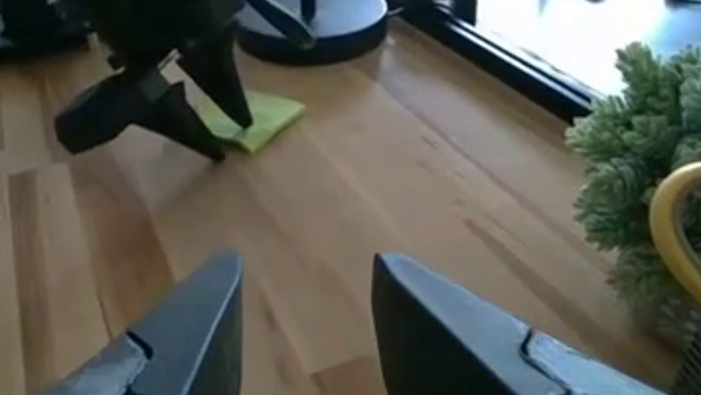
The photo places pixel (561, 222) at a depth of 420 mm.
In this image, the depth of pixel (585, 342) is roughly 344 mm.
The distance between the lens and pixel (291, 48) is 581 mm.
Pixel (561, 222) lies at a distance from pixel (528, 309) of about 84 mm.
